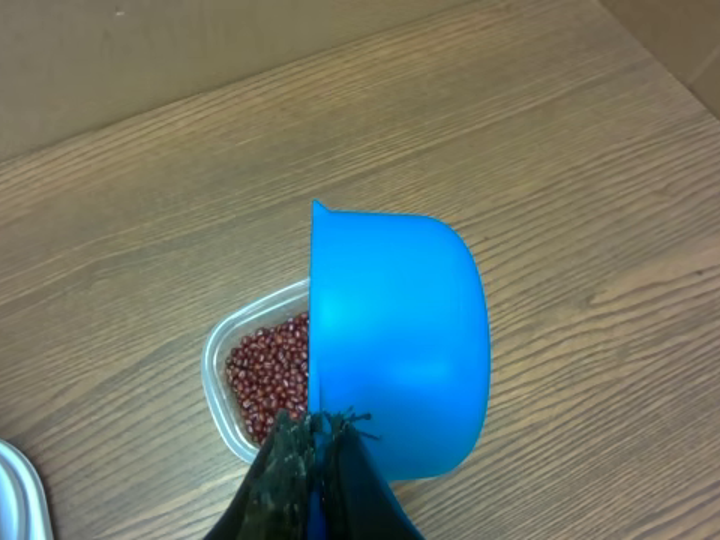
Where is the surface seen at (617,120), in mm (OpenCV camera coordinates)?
(275, -160, 538)

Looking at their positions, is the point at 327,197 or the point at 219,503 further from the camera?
the point at 327,197

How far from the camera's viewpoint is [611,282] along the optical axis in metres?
0.458

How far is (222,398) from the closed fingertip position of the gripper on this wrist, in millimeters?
258

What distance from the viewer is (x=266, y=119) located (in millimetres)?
512

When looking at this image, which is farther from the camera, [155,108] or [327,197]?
[155,108]

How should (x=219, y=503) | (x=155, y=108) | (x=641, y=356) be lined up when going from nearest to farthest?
1. (x=219, y=503)
2. (x=641, y=356)
3. (x=155, y=108)

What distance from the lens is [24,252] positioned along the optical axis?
1.422 feet

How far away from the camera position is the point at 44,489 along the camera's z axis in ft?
1.169

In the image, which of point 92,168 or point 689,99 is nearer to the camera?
point 92,168

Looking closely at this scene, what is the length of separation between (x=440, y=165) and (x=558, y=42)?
9.27 inches

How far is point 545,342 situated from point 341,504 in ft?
1.321

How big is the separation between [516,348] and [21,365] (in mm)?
423

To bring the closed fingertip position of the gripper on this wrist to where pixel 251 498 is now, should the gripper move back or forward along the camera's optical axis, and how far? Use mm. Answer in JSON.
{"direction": "back", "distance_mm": 32}

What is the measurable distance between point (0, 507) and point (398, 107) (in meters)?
0.493

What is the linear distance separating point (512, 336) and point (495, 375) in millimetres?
39

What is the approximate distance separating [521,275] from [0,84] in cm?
50.2

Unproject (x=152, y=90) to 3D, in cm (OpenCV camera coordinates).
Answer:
(-21.7, -18.7, 49.2)

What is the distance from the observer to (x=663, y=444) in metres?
0.403

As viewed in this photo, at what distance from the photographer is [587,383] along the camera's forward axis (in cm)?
41.9

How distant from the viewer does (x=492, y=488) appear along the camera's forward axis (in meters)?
0.381

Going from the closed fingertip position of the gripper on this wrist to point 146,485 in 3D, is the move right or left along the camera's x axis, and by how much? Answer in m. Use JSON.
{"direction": "left", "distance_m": 0.158}

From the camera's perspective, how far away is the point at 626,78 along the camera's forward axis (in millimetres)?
564

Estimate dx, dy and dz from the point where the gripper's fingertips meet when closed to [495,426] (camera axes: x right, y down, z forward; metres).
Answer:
(0.115, 0.092, 0.305)

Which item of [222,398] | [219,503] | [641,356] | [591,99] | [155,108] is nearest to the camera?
[222,398]

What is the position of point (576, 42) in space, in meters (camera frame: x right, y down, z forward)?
(0.253, -0.267, 0.584)

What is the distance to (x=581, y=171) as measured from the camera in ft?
1.664
